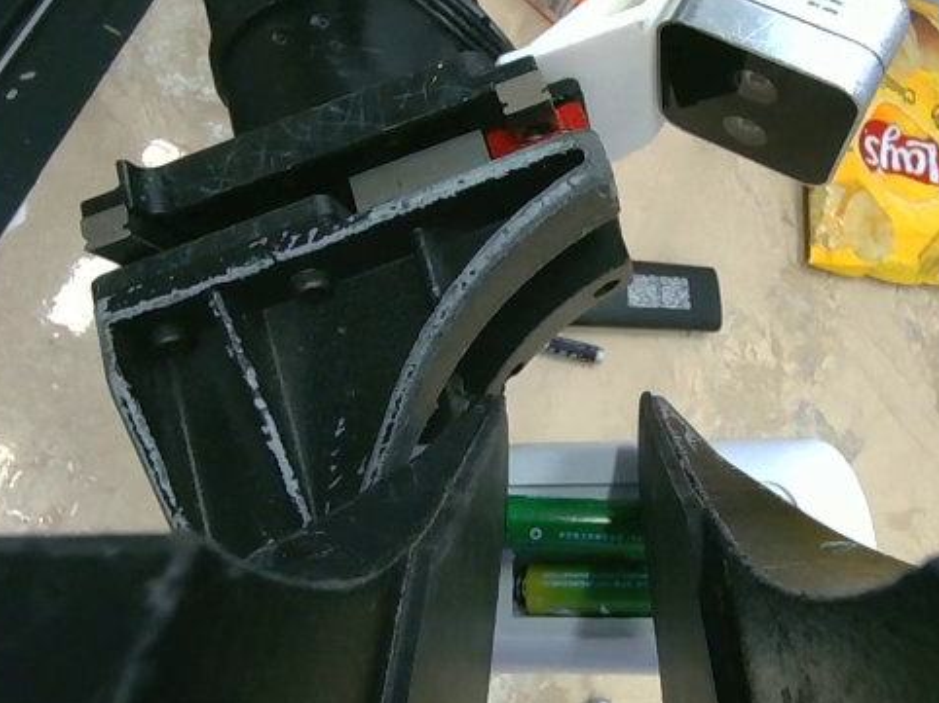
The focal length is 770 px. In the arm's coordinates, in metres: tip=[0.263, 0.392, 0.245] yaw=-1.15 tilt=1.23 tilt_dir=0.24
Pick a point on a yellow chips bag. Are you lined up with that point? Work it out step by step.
Yellow chips bag: at (897, 215)
Going straight down, the gripper lands at: (346, 497)
Gap right in the picture ≈ 0.344 m
Gap up in the picture ≈ 0.199 m
Picture right, in the arm's axes = (cos(yaw), sin(yaw)) = (cos(-1.15), sin(-1.15)) = (0.408, -0.913)
Picture up, in the arm's axes = (-sin(yaw), cos(yaw)) = (0.913, 0.408)
Move = gap right * picture right + gap up * picture up = 0.344 * (0.408, -0.913) + 0.199 * (0.913, 0.408) = (0.322, -0.233) m
Target = tip + move = (0.263, 0.392) + (0.322, -0.233) = (0.585, 0.159) m
Length of the move = sqrt(0.322^2 + (-0.233)^2) = 0.397 m
Lined up (within 0.02 m)? 0.397 >= 0.02, so no
